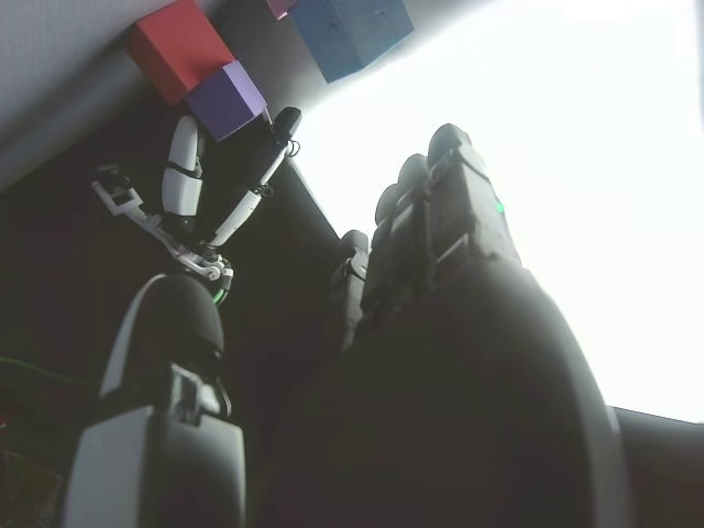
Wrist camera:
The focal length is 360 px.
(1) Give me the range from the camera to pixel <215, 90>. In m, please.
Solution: 0.347
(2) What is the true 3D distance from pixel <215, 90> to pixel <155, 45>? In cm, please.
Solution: 5.7
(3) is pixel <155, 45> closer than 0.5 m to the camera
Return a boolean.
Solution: True
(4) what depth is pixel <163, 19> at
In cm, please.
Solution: 32.1
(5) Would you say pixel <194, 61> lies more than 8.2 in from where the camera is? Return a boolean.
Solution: True
